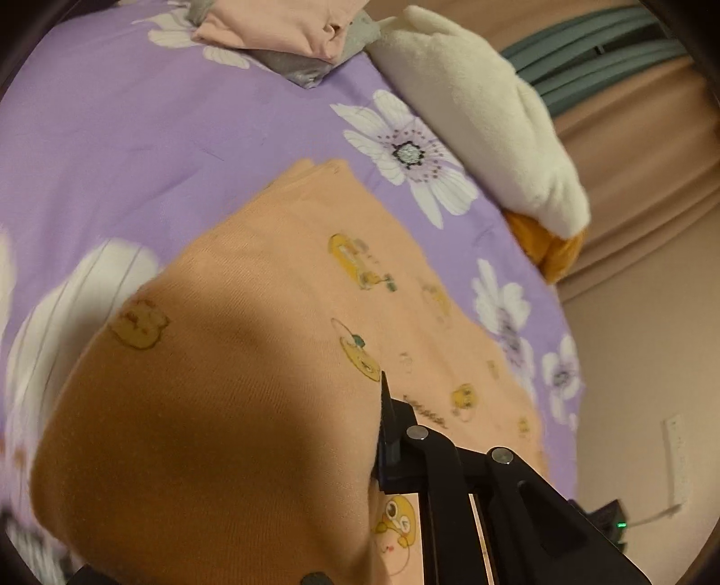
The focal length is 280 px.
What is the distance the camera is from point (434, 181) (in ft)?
1.207

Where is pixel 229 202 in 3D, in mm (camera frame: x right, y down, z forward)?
(-65, -53, 122)

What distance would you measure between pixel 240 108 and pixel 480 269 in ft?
1.189

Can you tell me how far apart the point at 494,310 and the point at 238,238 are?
343 mm

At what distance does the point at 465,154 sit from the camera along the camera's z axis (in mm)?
365

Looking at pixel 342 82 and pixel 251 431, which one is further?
pixel 342 82

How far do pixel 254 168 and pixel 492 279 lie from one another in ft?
1.265

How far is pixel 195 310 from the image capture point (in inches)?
3.21

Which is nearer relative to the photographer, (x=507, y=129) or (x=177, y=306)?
(x=177, y=306)

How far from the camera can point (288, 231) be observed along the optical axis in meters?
0.127

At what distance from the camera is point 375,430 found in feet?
0.284

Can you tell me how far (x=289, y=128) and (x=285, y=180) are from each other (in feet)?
0.276

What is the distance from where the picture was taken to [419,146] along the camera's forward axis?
1.148 ft

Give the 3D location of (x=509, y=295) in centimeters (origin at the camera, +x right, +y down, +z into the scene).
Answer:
(26.2, -2.2, 43.1)

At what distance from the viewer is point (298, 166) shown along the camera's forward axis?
0.166 m

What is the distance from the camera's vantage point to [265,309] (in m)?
0.093

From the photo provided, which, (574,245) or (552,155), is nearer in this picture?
(552,155)

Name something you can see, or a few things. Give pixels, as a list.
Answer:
- purple flowered sheet (134,134)
